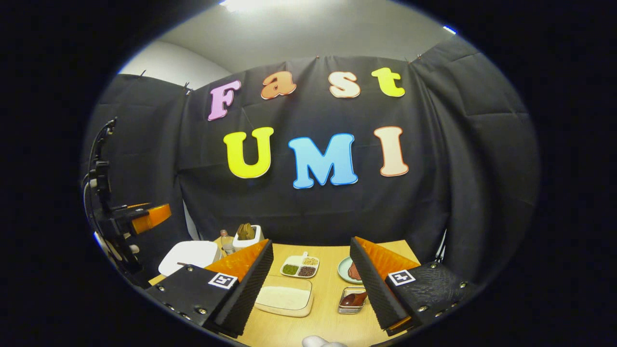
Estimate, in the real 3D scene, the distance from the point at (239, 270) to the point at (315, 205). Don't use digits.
seven hundred fifty-three millimetres
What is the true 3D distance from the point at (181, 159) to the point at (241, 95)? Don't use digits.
six hundred sixty-eight millimetres
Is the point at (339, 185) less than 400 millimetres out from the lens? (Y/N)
N
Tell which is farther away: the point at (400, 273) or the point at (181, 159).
the point at (181, 159)
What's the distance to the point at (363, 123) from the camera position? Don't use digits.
seven hundred seventy millimetres
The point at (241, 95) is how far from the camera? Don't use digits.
eight hundred thirty-eight millimetres
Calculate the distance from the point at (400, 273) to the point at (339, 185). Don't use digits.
seven hundred forty-five millimetres
